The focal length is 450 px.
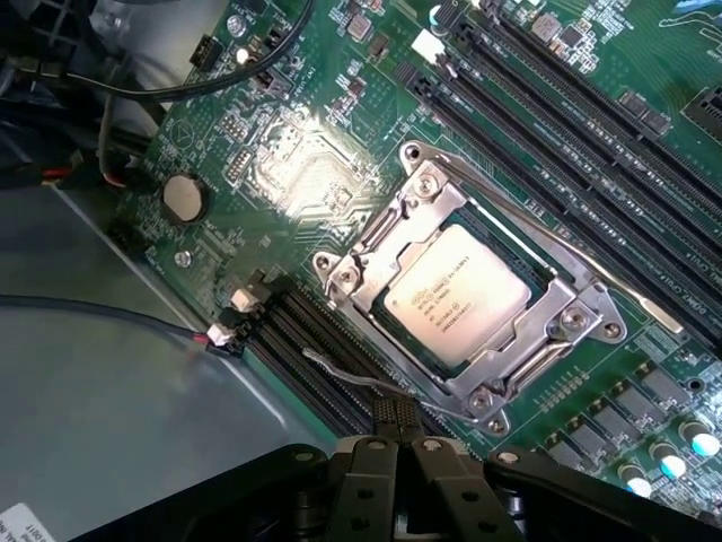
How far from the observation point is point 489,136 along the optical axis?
5.98 inches

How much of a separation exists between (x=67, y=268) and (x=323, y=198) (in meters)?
0.109

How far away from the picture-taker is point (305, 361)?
0.622 ft

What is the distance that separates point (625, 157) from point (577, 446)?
102 millimetres

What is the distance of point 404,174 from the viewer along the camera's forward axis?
6.51 inches

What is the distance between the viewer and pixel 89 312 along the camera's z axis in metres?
0.169

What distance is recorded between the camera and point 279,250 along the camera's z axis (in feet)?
0.617

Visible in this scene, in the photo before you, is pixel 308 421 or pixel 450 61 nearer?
pixel 450 61

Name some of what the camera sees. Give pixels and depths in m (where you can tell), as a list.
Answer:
- green motherboard (283,169): 0.180 m
- cpu (456,297): 0.160 m
- thin wire lever (340,374)

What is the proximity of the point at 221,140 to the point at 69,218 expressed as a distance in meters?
0.082

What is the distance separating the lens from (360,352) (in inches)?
7.20

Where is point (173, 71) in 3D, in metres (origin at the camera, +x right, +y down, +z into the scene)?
(-0.086, -0.094, 0.203)

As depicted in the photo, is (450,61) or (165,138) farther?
(165,138)

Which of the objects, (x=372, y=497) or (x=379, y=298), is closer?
(x=372, y=497)

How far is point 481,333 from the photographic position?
0.160m

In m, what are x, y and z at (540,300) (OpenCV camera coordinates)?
(0.062, 0.008, 0.152)

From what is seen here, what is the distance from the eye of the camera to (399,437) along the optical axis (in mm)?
124

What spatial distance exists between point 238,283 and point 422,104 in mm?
108
